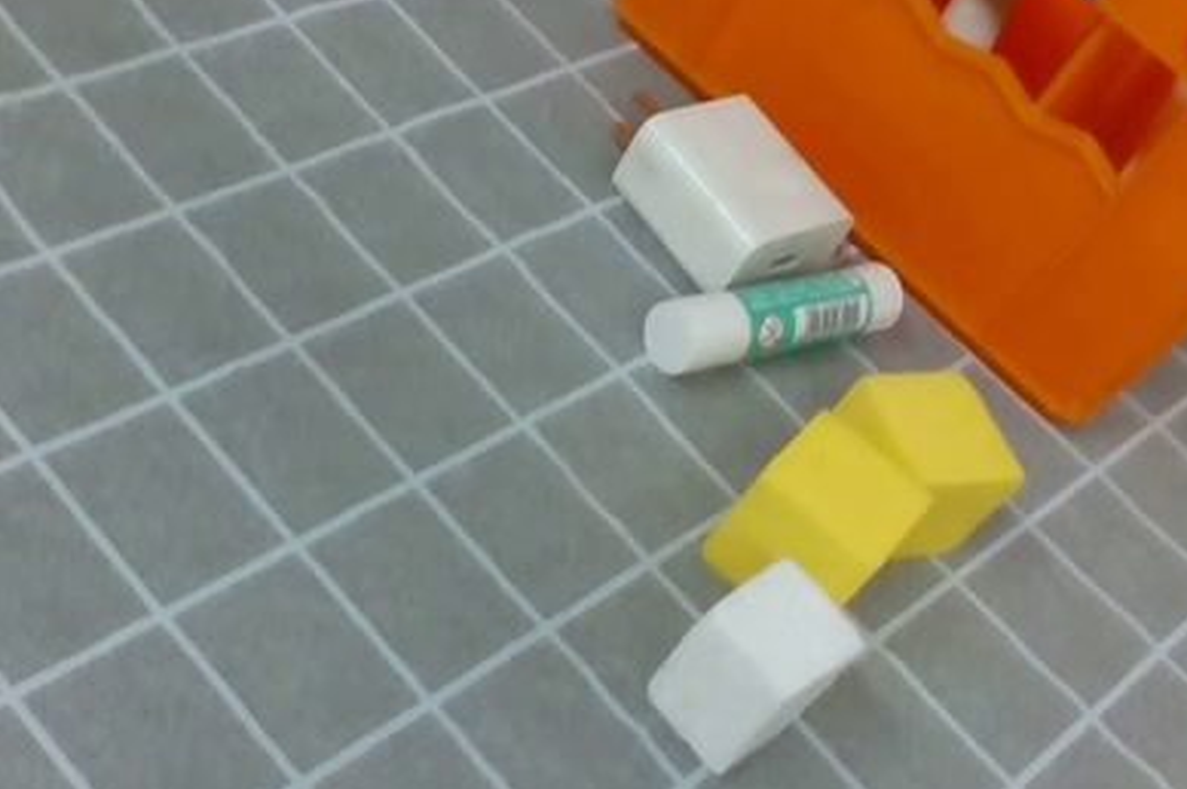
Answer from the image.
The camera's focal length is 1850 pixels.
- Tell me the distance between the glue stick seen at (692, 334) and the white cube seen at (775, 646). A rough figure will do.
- ~115 mm.
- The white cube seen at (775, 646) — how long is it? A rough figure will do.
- ~45 mm.
